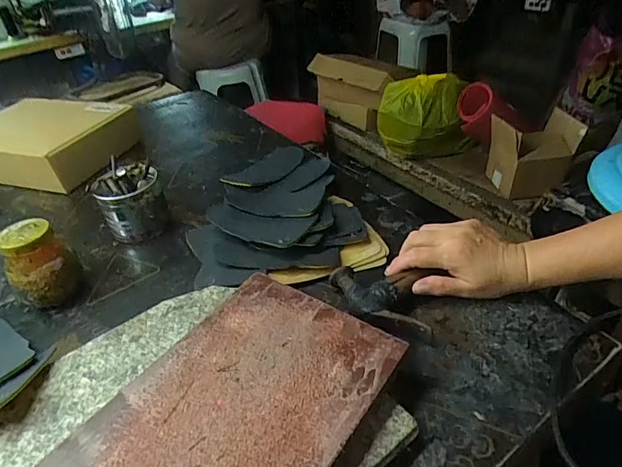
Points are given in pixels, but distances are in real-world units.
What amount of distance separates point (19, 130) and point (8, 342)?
0.504 m

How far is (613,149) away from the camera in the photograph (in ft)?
2.382

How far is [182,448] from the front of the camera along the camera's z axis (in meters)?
0.318

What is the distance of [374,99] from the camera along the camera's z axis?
51.71 inches

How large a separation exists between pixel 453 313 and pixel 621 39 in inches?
64.50

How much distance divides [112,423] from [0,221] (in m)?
0.503

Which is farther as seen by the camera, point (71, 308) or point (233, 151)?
point (233, 151)

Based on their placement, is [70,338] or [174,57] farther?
[174,57]

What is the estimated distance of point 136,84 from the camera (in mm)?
1926

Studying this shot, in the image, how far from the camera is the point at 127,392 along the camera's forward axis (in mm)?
360

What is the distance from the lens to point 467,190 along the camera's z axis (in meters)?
1.100

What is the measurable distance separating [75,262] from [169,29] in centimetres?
165.9

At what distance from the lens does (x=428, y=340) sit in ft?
1.360

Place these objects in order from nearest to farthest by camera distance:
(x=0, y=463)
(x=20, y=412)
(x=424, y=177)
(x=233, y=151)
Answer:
1. (x=0, y=463)
2. (x=20, y=412)
3. (x=233, y=151)
4. (x=424, y=177)

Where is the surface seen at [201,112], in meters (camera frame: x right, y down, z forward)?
(-0.245, -0.270, 0.966)

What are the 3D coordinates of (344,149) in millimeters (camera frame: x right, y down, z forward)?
(113, -285, 1461)

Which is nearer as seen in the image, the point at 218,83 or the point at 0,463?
the point at 0,463

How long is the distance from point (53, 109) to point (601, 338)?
0.981 metres

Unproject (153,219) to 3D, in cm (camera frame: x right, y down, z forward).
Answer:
(-22.3, -1.9, 61.3)

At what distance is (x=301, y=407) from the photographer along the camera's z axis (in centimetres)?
33.6

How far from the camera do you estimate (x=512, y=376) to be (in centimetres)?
38.0

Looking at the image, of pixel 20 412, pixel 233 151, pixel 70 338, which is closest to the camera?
pixel 20 412

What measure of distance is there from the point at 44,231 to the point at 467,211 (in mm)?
943
